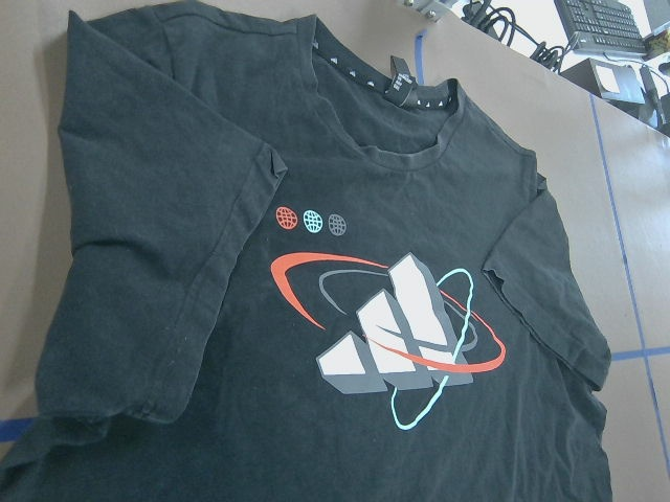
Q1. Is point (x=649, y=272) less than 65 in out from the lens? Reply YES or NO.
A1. YES

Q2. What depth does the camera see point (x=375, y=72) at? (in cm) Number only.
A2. 45

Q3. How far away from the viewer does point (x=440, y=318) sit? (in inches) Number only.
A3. 17

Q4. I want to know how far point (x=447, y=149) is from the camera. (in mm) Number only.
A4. 486

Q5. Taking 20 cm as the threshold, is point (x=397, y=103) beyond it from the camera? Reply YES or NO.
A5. YES

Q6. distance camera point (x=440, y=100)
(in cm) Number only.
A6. 50

